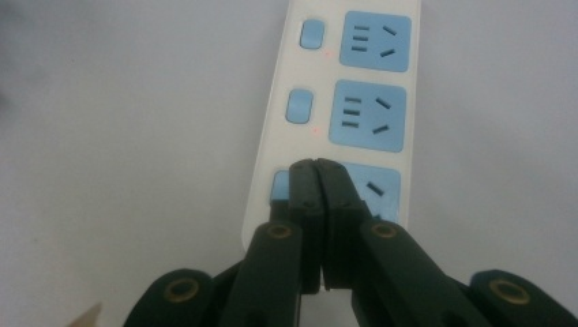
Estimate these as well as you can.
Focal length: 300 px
### Do you think pixel [368, 256] or pixel [481, 175] is closer to the camera? Answer in a sentence.
Of the two, pixel [368, 256] and pixel [481, 175], the one nearest the camera is pixel [368, 256].

### Do you think pixel [269, 203] or pixel [130, 18] is closer to the camera? Answer in a sentence.
Of the two, pixel [269, 203] and pixel [130, 18], the one nearest the camera is pixel [269, 203].

### Do you think pixel [217, 105] or pixel [295, 100] is closer to the camera? Answer in a sentence.
Of the two, pixel [217, 105] and pixel [295, 100], the one nearest the camera is pixel [295, 100].

### Please estimate how far pixel [217, 105] lies from pixel [175, 36]. I need it in inches. Answer in a sentence.
The straight-line distance between pixel [217, 105] and pixel [175, 36] is 2.4 inches.

